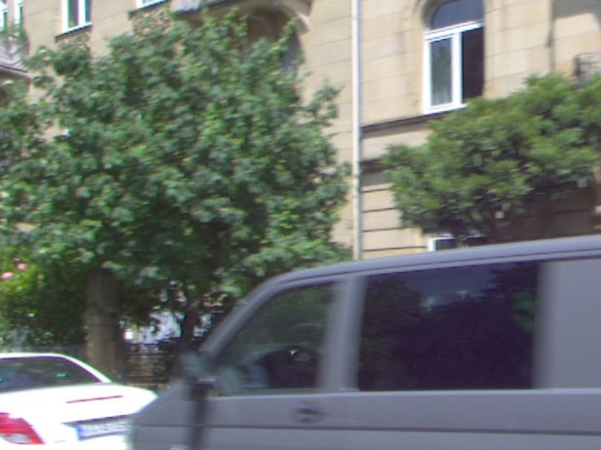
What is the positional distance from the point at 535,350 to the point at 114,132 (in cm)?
891

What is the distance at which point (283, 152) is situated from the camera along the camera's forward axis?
13810 millimetres

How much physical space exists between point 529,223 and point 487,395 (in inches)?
472

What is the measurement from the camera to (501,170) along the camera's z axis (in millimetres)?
12369

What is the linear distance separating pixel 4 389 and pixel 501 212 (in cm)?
729

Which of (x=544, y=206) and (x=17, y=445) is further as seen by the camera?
(x=544, y=206)

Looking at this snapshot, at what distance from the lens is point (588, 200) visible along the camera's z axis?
14.5m

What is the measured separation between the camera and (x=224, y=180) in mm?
11377

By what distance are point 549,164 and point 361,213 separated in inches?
251

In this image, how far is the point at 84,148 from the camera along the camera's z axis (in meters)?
13.5

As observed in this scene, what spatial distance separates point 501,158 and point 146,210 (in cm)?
488

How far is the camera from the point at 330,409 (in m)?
4.48

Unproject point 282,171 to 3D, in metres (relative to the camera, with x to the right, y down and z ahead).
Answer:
(-0.21, -0.71, 12.77)

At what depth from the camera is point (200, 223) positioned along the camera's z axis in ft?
42.5

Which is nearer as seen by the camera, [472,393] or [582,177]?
[472,393]

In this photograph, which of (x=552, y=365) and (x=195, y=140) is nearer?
(x=552, y=365)

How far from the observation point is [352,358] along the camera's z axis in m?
4.48

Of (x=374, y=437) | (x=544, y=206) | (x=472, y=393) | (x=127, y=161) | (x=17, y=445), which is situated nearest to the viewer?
(x=472, y=393)

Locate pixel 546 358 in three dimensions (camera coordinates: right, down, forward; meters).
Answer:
(1.07, 0.55, 3.68)

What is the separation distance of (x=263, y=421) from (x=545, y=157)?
8.43 metres

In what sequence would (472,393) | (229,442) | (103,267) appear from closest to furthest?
(472,393) → (229,442) → (103,267)

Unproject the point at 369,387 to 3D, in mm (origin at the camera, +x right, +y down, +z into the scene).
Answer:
(347, 793, 4431)

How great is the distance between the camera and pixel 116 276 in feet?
45.6
